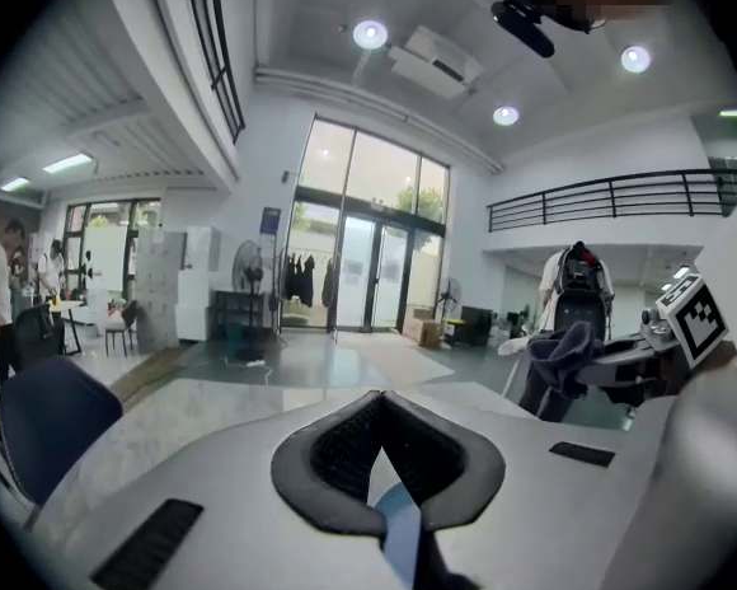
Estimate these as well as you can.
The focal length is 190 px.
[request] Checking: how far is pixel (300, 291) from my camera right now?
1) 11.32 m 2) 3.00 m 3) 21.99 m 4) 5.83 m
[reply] 2
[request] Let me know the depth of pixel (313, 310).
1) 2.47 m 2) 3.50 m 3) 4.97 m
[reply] 2
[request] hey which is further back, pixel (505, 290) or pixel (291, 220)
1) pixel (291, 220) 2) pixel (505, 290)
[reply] 2
